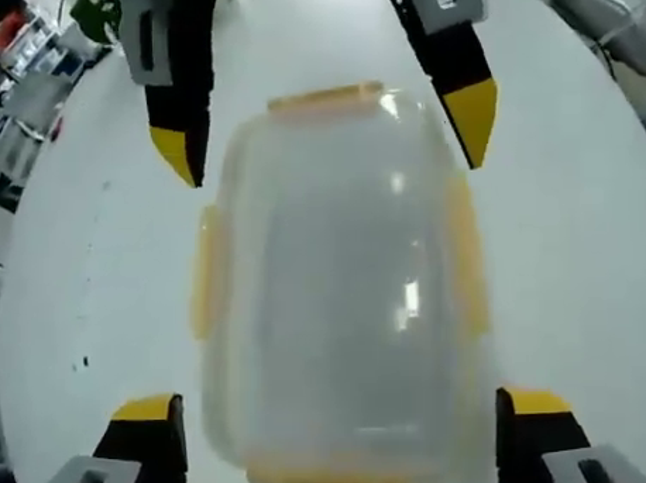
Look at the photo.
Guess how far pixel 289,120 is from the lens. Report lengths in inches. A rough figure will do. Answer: 9 in.
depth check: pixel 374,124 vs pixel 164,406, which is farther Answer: Pixel 374,124.
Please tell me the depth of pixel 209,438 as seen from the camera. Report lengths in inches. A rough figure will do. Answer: 6 in.
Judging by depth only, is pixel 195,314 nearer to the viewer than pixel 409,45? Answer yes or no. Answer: Yes.
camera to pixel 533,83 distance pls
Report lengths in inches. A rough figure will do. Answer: 7 in.
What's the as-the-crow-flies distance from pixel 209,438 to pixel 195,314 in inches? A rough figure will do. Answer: 4 in.
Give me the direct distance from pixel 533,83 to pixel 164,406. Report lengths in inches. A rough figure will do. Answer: 13 in.
